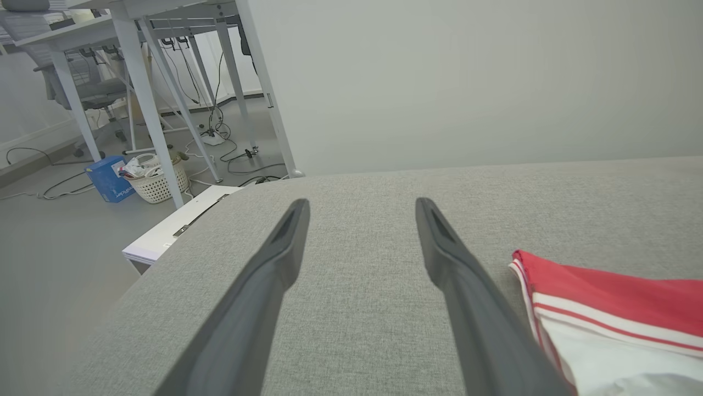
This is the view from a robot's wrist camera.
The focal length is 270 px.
1. Point column 200, row 230 — depth (m)?
0.392 m
2. The white basket near column 156, row 182 — depth (m)?
1.272 m
3. The sleeve near column 603, row 308 — depth (m)?
0.177 m
4. Point column 564, row 284 — depth (m)?
0.196 m
5. Point column 356, row 328 — depth (m)?
0.215 m
